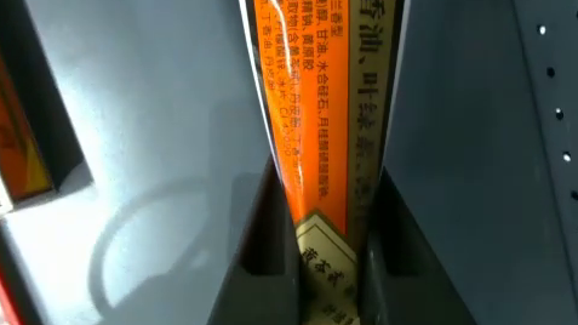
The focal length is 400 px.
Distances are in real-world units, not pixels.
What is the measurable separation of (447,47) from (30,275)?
0.791ft

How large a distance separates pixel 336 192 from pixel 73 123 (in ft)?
0.498

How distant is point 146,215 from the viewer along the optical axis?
196mm

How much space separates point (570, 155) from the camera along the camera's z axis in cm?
22.2

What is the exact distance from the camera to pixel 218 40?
19.6 cm

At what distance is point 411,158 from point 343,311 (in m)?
0.146

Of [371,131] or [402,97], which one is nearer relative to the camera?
[371,131]

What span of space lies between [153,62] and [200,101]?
0.093 ft

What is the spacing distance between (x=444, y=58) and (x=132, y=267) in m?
0.197

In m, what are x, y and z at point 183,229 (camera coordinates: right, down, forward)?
(-0.054, 0.034, 0.202)

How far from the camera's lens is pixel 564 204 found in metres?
0.233

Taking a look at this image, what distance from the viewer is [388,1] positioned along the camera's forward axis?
2.64 inches

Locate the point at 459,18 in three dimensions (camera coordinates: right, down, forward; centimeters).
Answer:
(9.3, -7.8, 21.6)

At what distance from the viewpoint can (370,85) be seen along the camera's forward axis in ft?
0.239

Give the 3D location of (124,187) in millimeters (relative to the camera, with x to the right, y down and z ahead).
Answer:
(-80, 12, 192)

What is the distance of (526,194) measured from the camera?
9.14 inches

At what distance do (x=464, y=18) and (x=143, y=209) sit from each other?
0.197 m

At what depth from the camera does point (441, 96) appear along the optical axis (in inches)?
8.63

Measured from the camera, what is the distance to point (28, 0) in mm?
173

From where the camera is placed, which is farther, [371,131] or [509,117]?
[509,117]

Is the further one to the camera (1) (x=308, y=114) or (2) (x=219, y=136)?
(2) (x=219, y=136)
